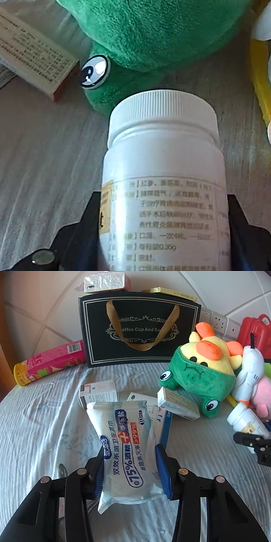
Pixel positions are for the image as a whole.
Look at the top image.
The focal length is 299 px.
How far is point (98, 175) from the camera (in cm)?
14.5
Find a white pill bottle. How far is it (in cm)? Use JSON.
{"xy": [164, 209], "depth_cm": 8.4}
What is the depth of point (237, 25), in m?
0.130
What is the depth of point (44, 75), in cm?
15.4
